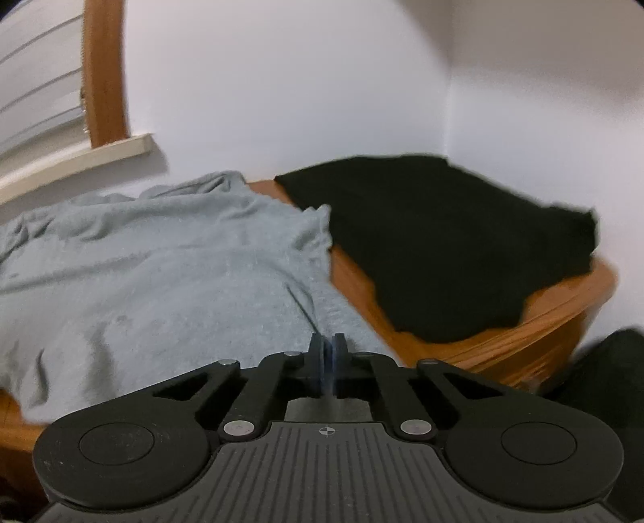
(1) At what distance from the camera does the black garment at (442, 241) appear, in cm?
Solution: 24.7cm
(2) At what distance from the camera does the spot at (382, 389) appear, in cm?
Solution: 7.4cm
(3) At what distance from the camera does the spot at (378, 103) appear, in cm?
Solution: 48.6cm
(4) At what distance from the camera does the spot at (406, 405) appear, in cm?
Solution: 6.7cm
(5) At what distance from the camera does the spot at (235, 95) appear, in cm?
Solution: 40.5cm
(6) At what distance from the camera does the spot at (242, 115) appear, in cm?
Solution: 42.6cm
